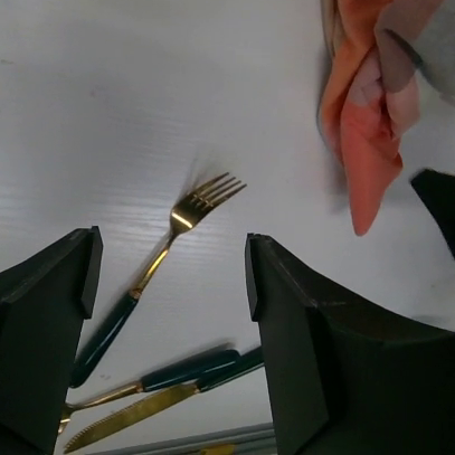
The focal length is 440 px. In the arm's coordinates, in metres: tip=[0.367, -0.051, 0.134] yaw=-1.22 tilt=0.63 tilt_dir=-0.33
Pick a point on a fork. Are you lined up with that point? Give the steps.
Fork: at (218, 189)
Going straight down, the gripper lands at: (91, 146)
Gap right in the picture ≈ 0.081 m
Gap up in the picture ≈ -0.040 m
Picture right, in the arm's axes = (cos(yaw), sin(yaw)) = (cos(-1.22), sin(-1.22)) = (0.344, -0.939)
Picture up, in the arm's axes = (-sin(yaw), cos(yaw)) = (0.939, 0.344)
Move = gap right × picture right + gap up × picture up = 0.081 × (0.344, -0.939) + (-0.040) × (0.939, 0.344) = (-0.010, -0.090) m
Goal = tip + move = (0.367, -0.051) + (-0.010, -0.090) = (0.357, -0.141) m
Length of the move = √((-0.010)² + (-0.090)²) = 0.091 m
Lined up (within 0.02 m)? 0.091 ≥ 0.02, so no
